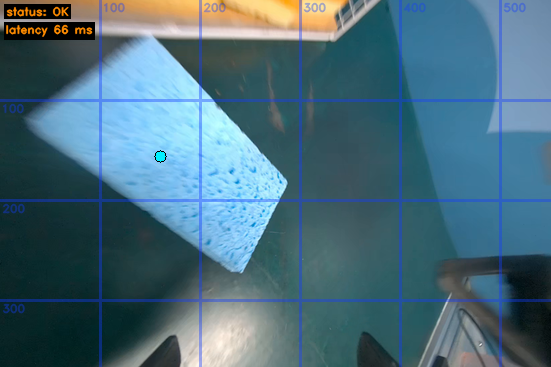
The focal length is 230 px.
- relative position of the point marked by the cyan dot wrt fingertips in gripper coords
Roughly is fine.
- left: 0.06 m, up: 0.06 m, forward: 0.07 m
